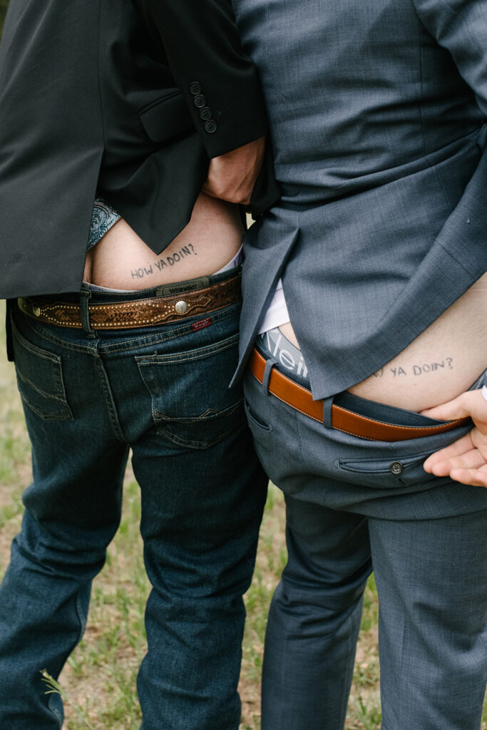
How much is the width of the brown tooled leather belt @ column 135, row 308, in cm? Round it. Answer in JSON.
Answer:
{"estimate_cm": 4}
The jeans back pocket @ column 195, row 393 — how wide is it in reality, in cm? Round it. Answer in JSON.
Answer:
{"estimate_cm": 15}
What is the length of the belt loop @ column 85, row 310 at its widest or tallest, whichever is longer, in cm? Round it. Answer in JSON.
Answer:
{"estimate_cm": 8}
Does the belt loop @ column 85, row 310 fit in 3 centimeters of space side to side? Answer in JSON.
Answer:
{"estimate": true}
